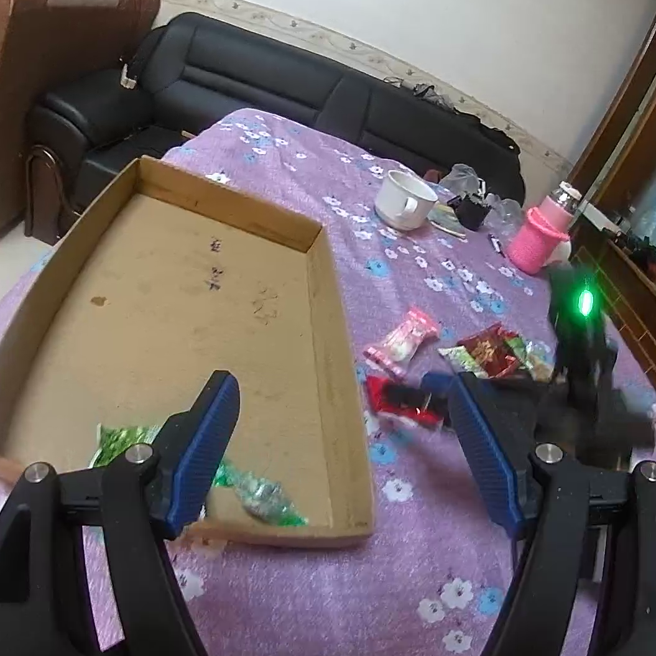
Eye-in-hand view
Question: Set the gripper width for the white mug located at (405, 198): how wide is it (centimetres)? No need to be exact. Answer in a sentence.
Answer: The real width of the white mug located at (405, 198) is roughly 8 centimetres.

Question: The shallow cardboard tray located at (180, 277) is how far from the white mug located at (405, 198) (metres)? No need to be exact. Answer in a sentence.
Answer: The straight-line distance between the white mug located at (405, 198) and the shallow cardboard tray located at (180, 277) is 0.33 metres.

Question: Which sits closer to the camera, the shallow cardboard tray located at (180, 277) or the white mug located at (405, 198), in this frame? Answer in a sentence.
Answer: Looking at the shallow cardboard tray located at (180, 277) and the white mug located at (405, 198), the camera sits closer to the shallow cardboard tray.

